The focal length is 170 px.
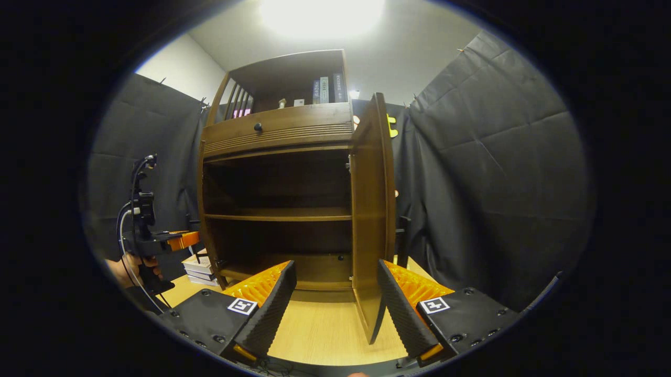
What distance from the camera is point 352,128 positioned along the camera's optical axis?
44.4 centimetres

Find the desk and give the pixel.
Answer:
(319,330)

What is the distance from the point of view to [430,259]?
96.4 centimetres

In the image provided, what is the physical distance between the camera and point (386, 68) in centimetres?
121.0

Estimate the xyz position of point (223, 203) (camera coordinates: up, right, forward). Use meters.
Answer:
(-0.056, -0.486, 0.607)

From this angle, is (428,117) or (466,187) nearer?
(466,187)

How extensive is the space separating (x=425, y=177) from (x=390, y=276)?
113.0 cm

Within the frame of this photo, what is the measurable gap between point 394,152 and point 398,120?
15.17 inches

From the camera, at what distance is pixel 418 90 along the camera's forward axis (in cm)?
116.1

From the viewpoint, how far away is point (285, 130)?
17.73 inches

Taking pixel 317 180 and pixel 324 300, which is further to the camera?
pixel 317 180

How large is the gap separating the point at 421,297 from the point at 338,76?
84.1cm

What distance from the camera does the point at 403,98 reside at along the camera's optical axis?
1299mm

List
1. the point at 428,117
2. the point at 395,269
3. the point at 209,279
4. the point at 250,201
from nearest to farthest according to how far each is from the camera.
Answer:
the point at 395,269 < the point at 209,279 < the point at 250,201 < the point at 428,117

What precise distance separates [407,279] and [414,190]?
1.234 m

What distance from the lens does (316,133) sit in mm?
447

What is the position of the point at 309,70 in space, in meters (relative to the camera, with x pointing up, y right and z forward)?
(0.676, -0.132, 0.610)

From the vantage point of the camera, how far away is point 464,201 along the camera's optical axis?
72.3 centimetres
